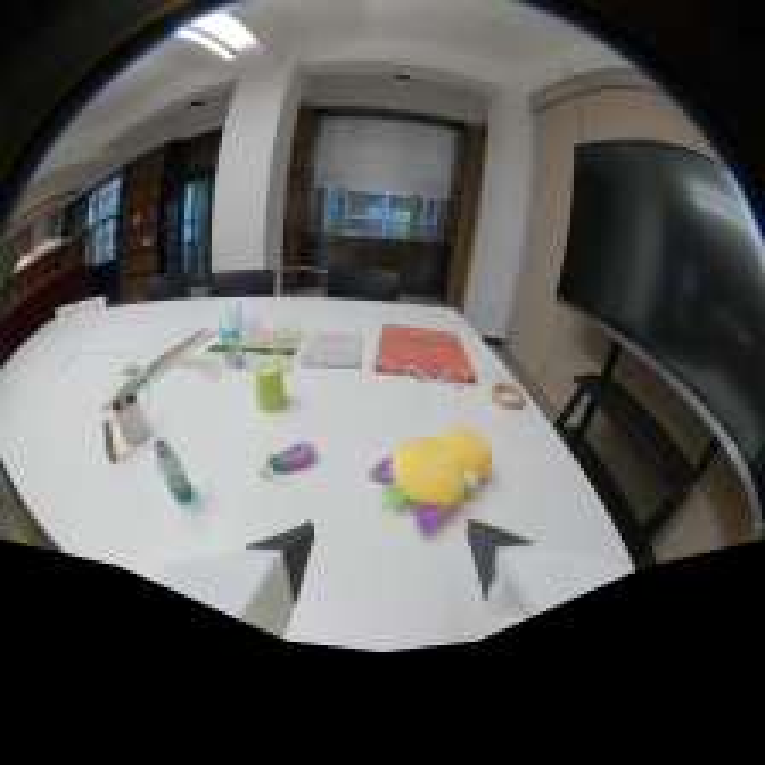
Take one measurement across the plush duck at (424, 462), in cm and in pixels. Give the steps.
Actual size ≈ 12.7 cm
Edges: (404, 440), (460, 501)
Size in the image = √((460 − 404)² + (501 − 440)²) = 83 px
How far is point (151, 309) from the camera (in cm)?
124.5
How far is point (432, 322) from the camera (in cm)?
127.9
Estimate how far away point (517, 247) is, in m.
2.613
